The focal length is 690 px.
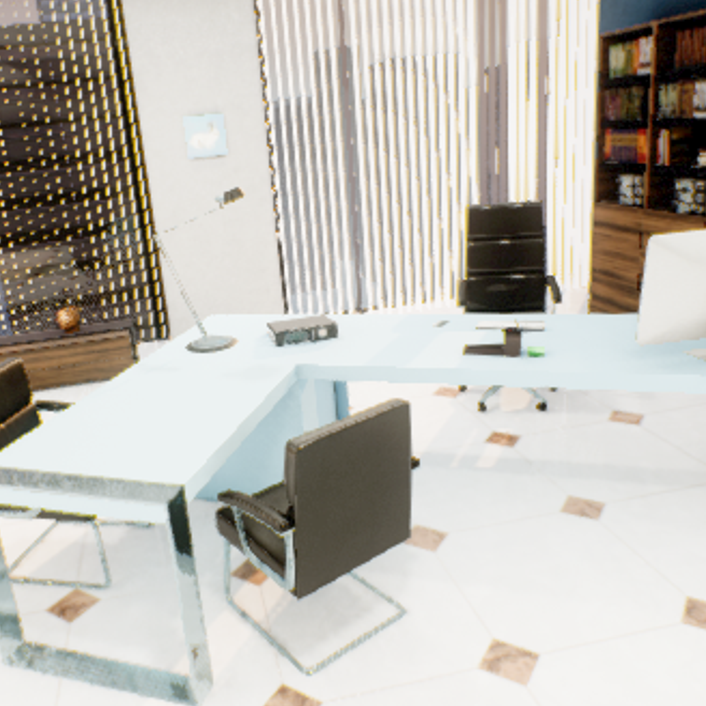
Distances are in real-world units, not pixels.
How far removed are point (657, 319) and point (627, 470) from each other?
3.54 feet

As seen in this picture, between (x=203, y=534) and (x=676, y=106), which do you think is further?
(x=676, y=106)

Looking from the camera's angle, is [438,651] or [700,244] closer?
[438,651]

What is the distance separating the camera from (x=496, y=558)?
293 centimetres

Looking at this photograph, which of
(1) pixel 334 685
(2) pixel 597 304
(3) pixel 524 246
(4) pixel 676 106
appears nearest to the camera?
(1) pixel 334 685

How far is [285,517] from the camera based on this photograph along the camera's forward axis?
2115mm

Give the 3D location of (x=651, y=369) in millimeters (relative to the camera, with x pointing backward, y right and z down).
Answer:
(-2786, 1118, 56)

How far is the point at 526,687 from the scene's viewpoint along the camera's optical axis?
7.54 ft

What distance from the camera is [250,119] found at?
214 inches

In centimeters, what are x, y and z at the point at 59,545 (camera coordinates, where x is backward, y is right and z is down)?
(-312, -139, 90)

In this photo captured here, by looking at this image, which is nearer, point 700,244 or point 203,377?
point 700,244

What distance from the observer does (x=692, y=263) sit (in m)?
2.68

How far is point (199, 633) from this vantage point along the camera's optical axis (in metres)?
2.21

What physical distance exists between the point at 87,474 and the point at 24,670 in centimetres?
83

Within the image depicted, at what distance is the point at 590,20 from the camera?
624cm

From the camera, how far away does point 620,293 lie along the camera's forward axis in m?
5.59

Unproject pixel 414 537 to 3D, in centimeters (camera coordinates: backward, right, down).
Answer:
(-310, 25, 80)

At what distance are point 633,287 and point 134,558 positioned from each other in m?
4.14

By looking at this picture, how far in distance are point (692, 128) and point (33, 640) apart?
5144 millimetres

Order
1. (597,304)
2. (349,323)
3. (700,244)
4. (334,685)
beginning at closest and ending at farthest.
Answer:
(334,685)
(700,244)
(349,323)
(597,304)

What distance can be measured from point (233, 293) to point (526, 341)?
3215 millimetres

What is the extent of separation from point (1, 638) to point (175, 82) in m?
4.21

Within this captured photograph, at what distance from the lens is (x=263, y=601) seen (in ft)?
8.91
